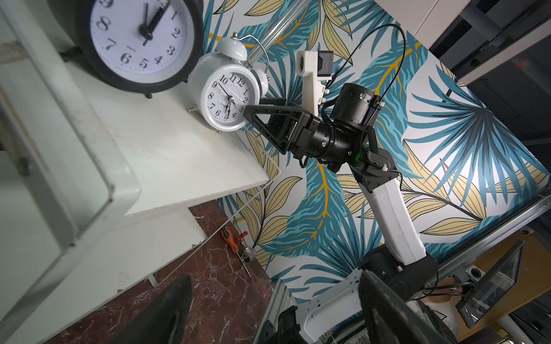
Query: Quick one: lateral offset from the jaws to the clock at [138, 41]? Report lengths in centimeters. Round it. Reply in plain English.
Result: With respect to the gripper tips, the lateral displacement of the clock at [138, 41] is 10 cm to the left.
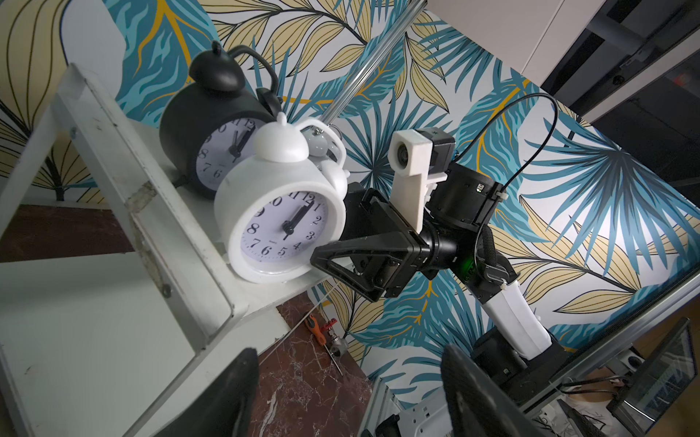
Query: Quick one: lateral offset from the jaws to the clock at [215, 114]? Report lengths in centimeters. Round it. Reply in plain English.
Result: With respect to the gripper tips, the lateral displacement of the clock at [215, 114] is 10 cm to the left.
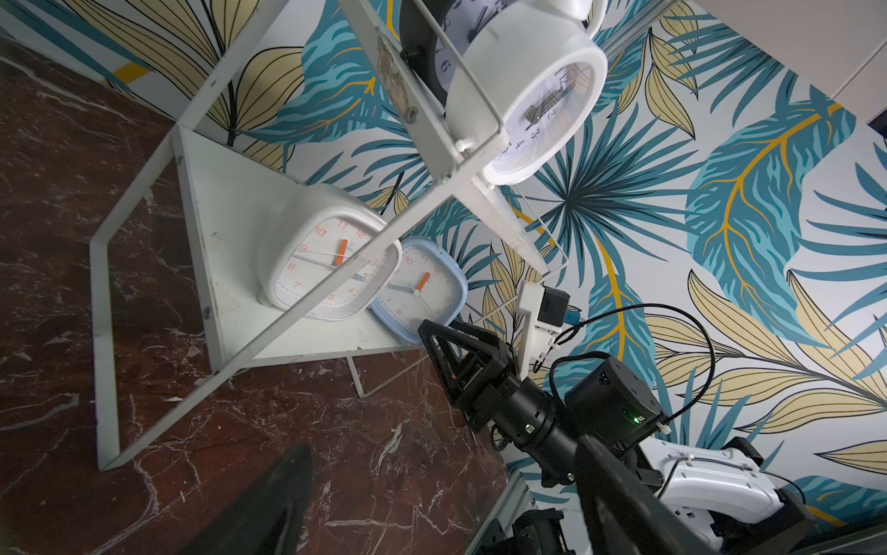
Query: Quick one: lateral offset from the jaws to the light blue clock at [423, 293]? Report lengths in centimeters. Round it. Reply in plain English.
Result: With respect to the gripper tips, the lateral displacement of the light blue clock at [423, 293] is 2 cm to the left.
